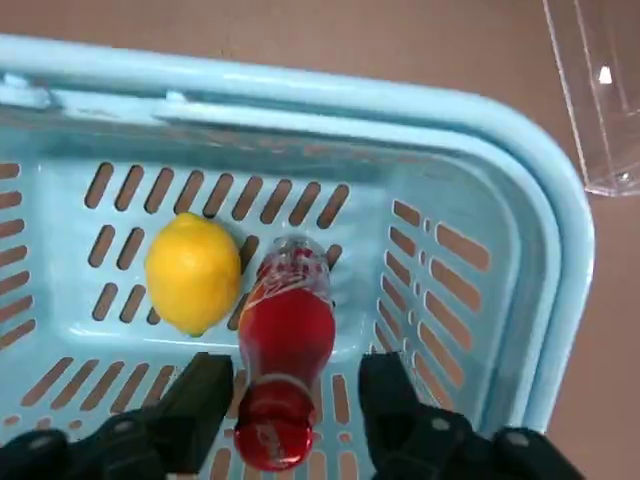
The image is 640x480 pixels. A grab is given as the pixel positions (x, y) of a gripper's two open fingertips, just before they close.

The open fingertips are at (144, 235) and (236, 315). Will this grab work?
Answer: Yes

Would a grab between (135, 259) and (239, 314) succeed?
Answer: Yes

